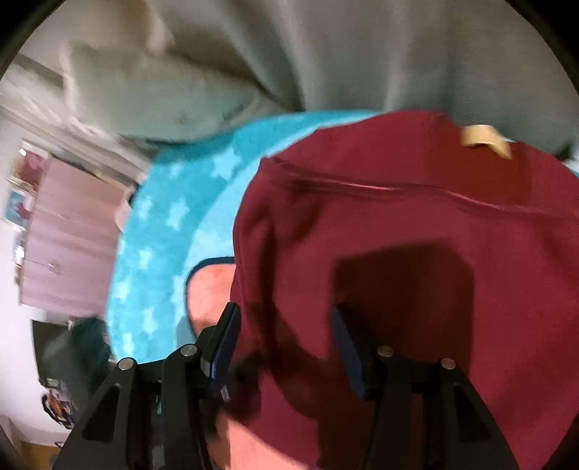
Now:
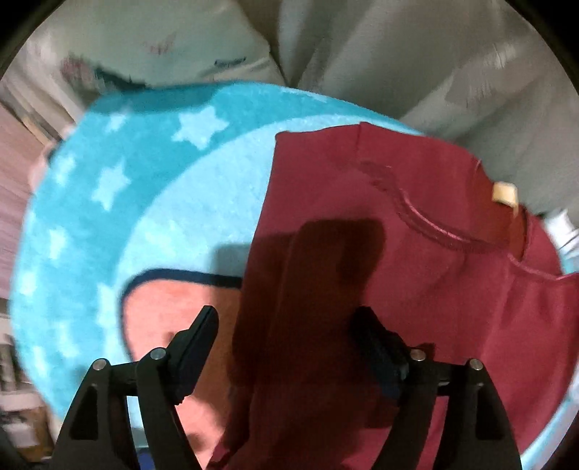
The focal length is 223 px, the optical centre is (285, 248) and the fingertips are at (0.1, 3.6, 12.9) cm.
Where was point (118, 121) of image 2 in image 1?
[176, 169]
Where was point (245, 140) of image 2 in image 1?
[251, 166]
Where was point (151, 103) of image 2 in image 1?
[194, 152]
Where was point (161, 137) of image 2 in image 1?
[204, 176]
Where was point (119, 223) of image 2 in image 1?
[184, 236]
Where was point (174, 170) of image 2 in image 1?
[213, 196]
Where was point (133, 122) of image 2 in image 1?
[186, 168]
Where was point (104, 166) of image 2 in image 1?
[172, 202]
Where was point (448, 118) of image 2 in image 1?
[409, 87]
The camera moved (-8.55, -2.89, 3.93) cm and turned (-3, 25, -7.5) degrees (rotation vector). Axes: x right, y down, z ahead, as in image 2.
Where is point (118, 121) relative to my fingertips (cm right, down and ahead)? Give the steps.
Match in image 1: (176, 169)
Lens distortion: too large to triangulate
Depth: about 16.9 cm
Right of the camera: about -19.3 cm
Down from the camera: about -14.6 cm
Offset = (right, down, depth) - fingertips = (-19.3, -14.6, 16.9) - (0.1, 3.6, 12.9) = (-19.4, -18.2, 4.0) cm
Would closing now pinch that exact spot? no
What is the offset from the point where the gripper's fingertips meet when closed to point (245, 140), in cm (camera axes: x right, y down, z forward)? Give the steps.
Match in image 1: (251, 166)
Lens distortion: small
Without the rotation = (251, 166) rotated by (3, -25, 7.5) degrees = (150, 125)
Parallax in x = 150 - 245 = -95 px
Pixels from centre = 150 - 285 = -135 px
Depth = (focal length * move right - pixels from centre * move ahead) / parallax = (223 * (-8.55) - (-135) * 3.93) / (-95) = (-1906.65 - (-530.55)) / (-95) = -1376.1 / (-95) = 14.5 cm
Right of the camera: about -2.9 cm
Down from the camera: about -7.8 cm
Offset = (right, down, depth) - fingertips = (-2.9, -7.8, 14.5) - (0.1, 3.6, 12.9) = (-3.0, -11.4, 1.6) cm
Would closing now pinch that exact spot? no
